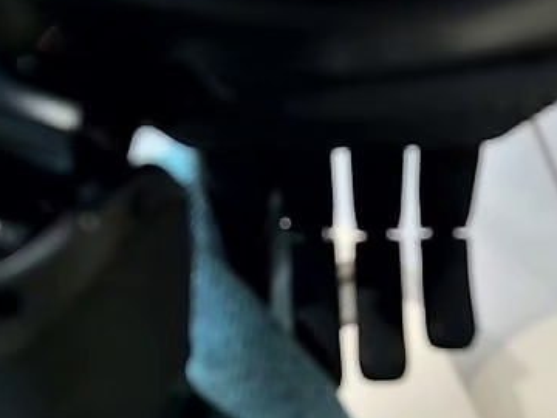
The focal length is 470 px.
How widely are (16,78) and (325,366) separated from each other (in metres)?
0.114

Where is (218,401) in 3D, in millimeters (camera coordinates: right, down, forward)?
(-14, 47, 115)

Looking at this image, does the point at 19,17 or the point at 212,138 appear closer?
the point at 19,17

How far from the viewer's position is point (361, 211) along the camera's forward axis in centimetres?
13.3

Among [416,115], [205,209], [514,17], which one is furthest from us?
[205,209]

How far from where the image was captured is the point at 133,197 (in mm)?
76

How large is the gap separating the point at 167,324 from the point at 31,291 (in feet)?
0.082

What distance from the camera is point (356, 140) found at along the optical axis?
8.3cm

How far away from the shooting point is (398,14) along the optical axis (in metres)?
0.053

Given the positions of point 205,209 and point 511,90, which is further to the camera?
point 205,209

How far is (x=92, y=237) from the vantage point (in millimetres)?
71

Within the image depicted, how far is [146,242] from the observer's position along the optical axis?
7.9cm

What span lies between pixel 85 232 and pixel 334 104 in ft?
0.130

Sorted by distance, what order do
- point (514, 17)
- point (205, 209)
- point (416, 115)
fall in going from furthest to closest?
point (205, 209) → point (416, 115) → point (514, 17)

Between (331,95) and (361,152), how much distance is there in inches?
2.21

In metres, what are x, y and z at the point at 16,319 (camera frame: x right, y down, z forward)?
(-0.034, 0.015, 0.068)

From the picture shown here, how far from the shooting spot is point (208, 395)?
11.5cm

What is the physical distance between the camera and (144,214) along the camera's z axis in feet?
0.255

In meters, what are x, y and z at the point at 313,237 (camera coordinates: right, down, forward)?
(0.010, 0.008, 0.137)

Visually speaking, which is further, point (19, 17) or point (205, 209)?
point (205, 209)

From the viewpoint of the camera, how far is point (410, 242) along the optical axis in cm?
15.1

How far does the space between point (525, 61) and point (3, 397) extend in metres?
0.086
